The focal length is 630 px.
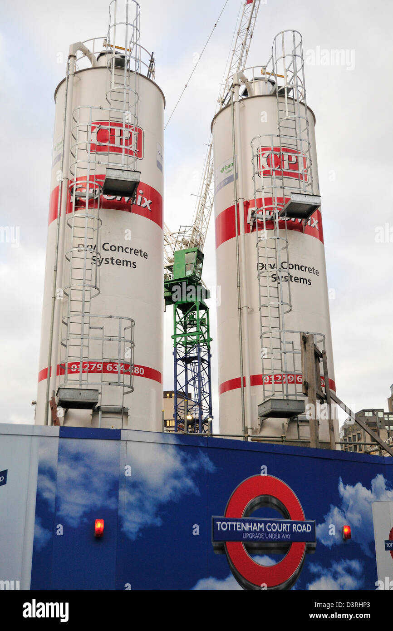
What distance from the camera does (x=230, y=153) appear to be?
82.3ft

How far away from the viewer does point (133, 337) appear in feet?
66.5

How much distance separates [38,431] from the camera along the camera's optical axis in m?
14.4

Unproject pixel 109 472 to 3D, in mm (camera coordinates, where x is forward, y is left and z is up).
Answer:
(14570, 2035, -3653)

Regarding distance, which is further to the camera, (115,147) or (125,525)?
(115,147)

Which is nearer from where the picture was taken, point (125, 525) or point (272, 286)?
point (125, 525)

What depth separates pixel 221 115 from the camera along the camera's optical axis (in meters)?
26.1

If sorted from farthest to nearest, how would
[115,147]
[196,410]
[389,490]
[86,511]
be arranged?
[196,410], [115,147], [389,490], [86,511]

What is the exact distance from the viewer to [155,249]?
2209 centimetres

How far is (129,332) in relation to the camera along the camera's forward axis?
20.2 m

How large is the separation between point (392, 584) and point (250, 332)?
9102mm

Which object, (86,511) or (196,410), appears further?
(196,410)

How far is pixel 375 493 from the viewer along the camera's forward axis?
59.1 feet

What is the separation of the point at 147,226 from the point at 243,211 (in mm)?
3943

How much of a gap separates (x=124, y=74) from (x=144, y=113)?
5.25ft

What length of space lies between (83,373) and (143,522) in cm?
601

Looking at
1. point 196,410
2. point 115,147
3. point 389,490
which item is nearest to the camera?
point 389,490

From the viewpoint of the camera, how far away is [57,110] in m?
23.5

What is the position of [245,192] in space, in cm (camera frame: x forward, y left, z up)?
(2397, -189, 470)

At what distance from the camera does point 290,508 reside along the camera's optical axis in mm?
16297

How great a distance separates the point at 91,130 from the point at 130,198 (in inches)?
105

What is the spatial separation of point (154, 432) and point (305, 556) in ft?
17.0

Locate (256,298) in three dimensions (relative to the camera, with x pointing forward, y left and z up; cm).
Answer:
(2242, -214, 59)
